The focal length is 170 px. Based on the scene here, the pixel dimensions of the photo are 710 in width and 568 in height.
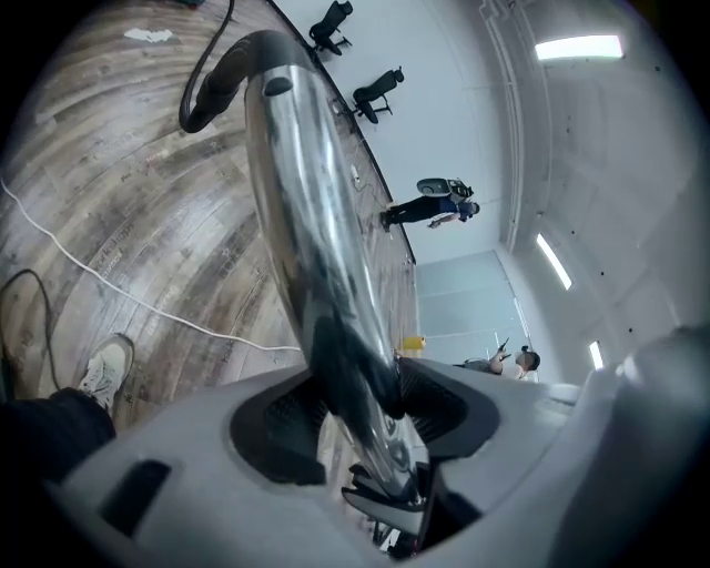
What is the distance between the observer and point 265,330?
2.072 feet

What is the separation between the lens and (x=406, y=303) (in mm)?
3079

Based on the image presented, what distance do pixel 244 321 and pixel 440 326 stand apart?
12.594 ft

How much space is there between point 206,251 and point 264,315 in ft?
1.094

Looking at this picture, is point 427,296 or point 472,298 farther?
point 427,296

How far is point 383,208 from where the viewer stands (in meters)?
2.833

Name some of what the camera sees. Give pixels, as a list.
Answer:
- tube (301, 201)

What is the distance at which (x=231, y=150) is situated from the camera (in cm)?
54.8

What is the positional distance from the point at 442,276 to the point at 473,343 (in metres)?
1.886

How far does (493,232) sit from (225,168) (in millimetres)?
5242

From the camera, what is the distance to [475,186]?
2919mm

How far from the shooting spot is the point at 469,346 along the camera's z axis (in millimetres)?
3007

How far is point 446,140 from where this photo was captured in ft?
7.667

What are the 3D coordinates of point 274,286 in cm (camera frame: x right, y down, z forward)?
(-38.8, 1.7, 71.4)

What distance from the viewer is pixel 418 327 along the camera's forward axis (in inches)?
148.88

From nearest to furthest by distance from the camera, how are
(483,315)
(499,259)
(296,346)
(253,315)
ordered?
1. (253,315)
2. (296,346)
3. (483,315)
4. (499,259)

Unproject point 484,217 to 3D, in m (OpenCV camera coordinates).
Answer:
(3.025, -1.593, 3.434)

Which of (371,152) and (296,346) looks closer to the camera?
(296,346)
